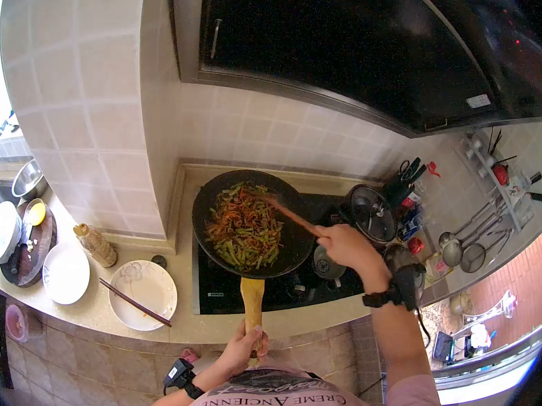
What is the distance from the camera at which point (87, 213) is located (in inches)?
15.38

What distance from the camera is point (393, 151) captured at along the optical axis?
0.81m

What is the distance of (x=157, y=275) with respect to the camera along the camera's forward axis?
488 mm

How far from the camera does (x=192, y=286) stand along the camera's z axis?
524mm

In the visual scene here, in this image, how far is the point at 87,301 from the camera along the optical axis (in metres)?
0.37

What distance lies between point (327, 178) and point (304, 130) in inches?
10.42

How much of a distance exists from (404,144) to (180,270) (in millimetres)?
969

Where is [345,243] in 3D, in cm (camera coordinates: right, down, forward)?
(12.4, 6.7, 33.6)

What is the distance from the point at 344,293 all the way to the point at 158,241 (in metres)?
0.59

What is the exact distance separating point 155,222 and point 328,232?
1.249 ft

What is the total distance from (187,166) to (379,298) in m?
0.68

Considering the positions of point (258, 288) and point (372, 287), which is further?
point (258, 288)

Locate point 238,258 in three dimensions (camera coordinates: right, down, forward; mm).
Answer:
(-80, 137, 509)

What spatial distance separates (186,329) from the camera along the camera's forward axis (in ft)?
1.47

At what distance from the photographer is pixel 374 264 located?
305 mm

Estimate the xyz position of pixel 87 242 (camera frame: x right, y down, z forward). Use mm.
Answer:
(-421, 98, 348)

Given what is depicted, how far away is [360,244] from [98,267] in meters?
0.66

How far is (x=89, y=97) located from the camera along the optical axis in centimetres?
17.9

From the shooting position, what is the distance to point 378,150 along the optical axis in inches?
32.38
